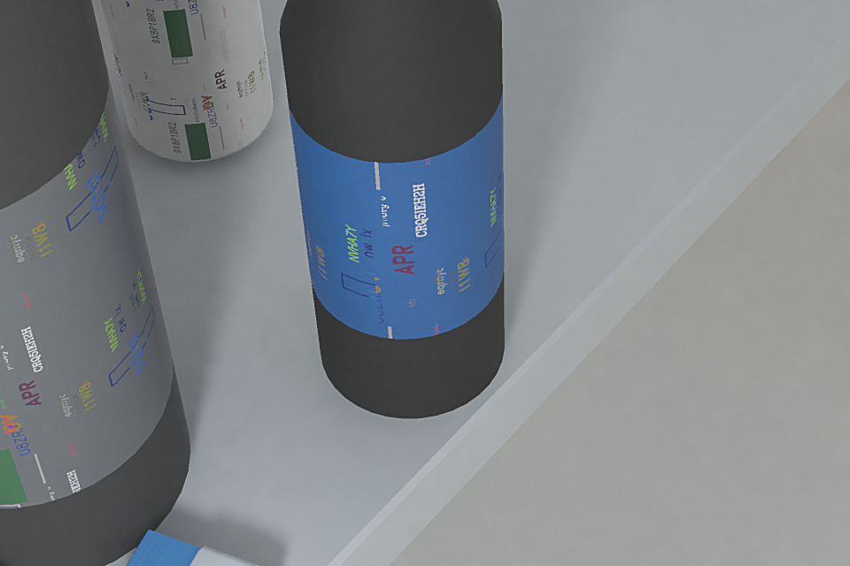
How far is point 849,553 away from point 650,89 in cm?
85.0

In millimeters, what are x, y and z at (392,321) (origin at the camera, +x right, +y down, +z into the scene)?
(-10, 11, 550)

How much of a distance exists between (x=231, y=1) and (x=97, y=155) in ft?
0.552

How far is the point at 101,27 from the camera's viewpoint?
713 millimetres

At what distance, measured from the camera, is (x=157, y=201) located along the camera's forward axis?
2.140 ft

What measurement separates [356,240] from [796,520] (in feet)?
3.308

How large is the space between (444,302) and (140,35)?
0.150m

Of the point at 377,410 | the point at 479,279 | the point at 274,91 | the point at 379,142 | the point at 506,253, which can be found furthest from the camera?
the point at 274,91

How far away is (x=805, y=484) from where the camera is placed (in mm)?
1487

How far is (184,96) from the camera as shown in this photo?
0.634 metres

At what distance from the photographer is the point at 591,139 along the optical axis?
664mm

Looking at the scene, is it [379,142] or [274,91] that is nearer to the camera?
[379,142]

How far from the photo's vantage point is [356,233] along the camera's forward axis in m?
0.524

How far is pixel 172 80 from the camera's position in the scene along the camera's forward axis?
24.77 inches

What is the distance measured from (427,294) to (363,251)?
0.025m

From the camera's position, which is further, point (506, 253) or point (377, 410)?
point (506, 253)

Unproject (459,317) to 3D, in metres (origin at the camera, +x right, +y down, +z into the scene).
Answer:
(0.010, 0.010, 0.556)

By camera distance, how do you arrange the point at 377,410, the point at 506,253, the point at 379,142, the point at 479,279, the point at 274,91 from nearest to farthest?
the point at 379,142 < the point at 479,279 < the point at 377,410 < the point at 506,253 < the point at 274,91

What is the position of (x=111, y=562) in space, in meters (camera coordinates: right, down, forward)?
(-0.094, 0.084, 0.556)

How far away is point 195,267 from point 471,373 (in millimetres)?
111

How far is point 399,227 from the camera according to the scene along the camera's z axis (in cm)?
51.9

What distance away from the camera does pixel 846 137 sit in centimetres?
173.8

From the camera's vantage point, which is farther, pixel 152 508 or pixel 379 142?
pixel 152 508
